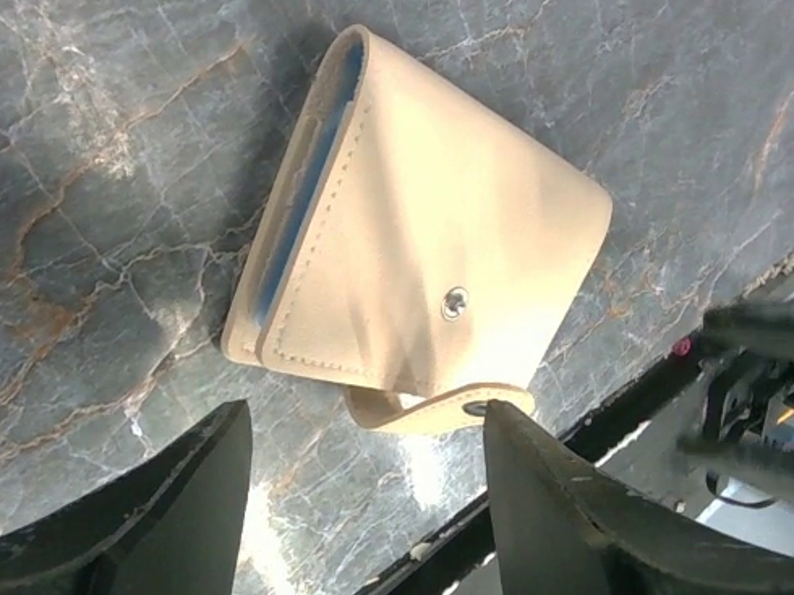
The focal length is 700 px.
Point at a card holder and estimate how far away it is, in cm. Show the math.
Position in the image: (428, 237)
Edge pixels: (353, 415), (480, 106)
Span in pixels = sqrt((480 - 353)^2 + (415 - 106)^2) = 334 px
True span: about 8.4 cm
Depth = focal length * true span / span in pixels = 700 * 8.4 / 334 = 17.6 cm
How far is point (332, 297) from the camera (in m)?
0.15
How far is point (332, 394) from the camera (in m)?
0.19
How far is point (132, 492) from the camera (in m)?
0.10
